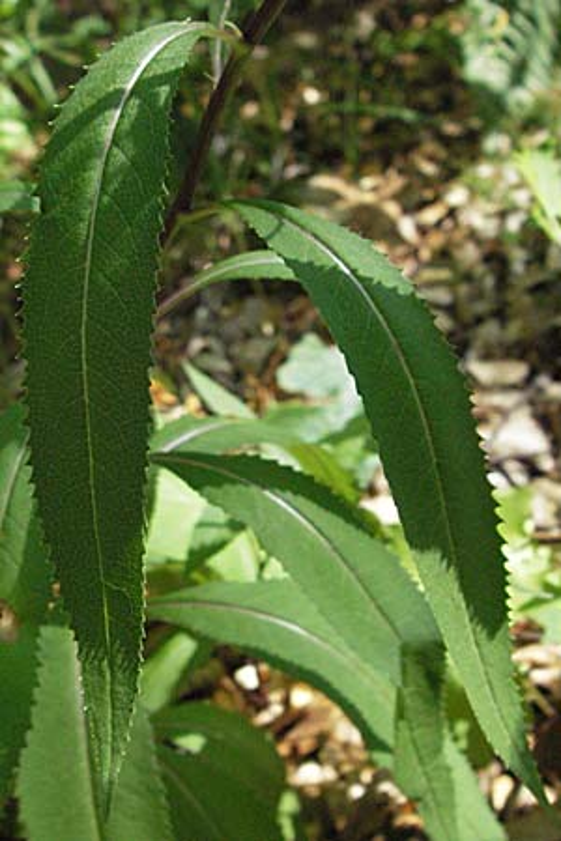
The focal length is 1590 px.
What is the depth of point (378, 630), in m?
0.379
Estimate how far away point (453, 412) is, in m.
0.320
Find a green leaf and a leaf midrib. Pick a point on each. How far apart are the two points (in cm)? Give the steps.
Green leaf: pixel (98, 354), depth ≈ 28.4 cm
Leaf midrib: pixel (86, 382), depth ≈ 28.5 cm
Offset in the image plane ≈ 0.5 cm
Depth offset = 28.5 - 28.4 = 0.1 cm
Distance = √(offset in the image plane² + depth offset²) = √(0.5² + 0.1²) = 0.5 cm
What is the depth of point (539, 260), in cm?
76.9
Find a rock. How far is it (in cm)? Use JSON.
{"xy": [498, 372], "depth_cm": 71.8}
